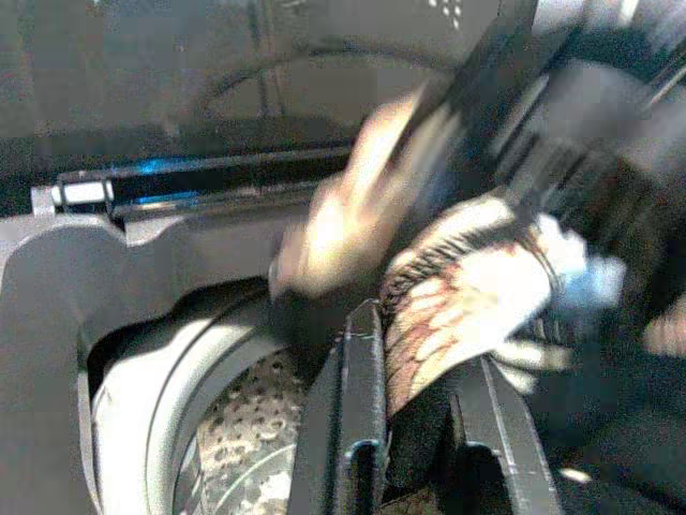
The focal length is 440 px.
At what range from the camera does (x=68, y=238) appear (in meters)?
0.24

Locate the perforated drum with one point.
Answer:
[232,430]

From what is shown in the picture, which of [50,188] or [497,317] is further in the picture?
[50,188]

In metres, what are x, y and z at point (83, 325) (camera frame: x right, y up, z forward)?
(-0.161, -0.043, 0.263)

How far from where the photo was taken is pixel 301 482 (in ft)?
0.21

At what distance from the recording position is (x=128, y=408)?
31.2 cm

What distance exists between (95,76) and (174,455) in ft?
0.91

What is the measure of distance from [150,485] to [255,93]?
28.8cm

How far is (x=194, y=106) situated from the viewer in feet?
0.97

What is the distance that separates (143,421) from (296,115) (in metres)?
0.26

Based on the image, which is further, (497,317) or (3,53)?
(3,53)

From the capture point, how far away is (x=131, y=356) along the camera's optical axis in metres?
0.33

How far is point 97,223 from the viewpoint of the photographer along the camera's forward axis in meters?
0.25

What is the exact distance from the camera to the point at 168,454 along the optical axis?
0.33 meters

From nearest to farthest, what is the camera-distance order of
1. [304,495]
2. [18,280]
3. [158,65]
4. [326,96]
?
[304,495]
[18,280]
[158,65]
[326,96]

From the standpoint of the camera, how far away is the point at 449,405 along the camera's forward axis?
7.1cm

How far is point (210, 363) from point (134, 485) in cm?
11.4

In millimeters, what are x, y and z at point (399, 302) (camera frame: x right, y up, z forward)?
(10, -9, 81)
